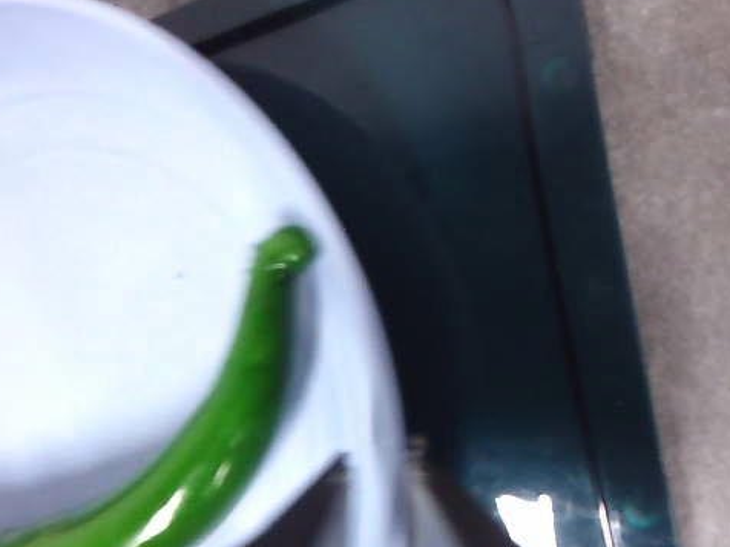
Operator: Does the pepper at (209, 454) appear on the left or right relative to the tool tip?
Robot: I'd say left.
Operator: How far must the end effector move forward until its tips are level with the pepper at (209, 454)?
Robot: Approx. 0.8 inches.
